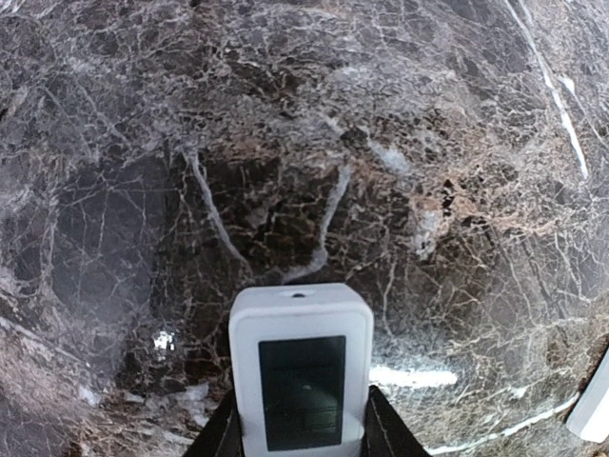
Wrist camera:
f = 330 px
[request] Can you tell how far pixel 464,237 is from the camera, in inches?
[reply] 3.9 inches
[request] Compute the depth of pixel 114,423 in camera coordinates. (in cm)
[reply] 9.4 centimetres
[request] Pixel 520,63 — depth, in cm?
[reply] 9.4 centimetres
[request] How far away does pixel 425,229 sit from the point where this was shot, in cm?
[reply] 9.7 centimetres
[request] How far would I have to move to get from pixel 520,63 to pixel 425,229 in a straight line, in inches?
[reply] 3.1 inches
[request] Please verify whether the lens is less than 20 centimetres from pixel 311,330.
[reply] yes
